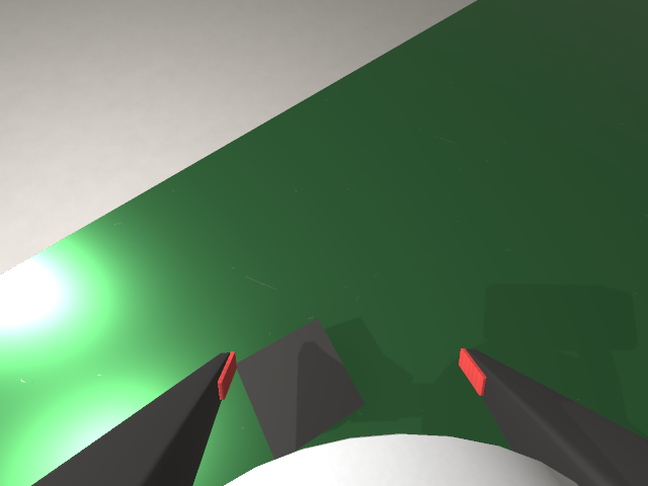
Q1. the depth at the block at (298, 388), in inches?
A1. Approx. 6 inches.

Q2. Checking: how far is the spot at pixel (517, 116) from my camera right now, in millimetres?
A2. Approx. 301 millimetres.

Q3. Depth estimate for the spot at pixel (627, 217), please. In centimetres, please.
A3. Approx. 26 centimetres.

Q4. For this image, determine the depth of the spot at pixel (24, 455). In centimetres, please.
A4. Approx. 17 centimetres.

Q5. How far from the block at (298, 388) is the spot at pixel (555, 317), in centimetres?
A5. Approx. 19 centimetres.

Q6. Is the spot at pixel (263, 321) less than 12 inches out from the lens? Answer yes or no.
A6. Yes.

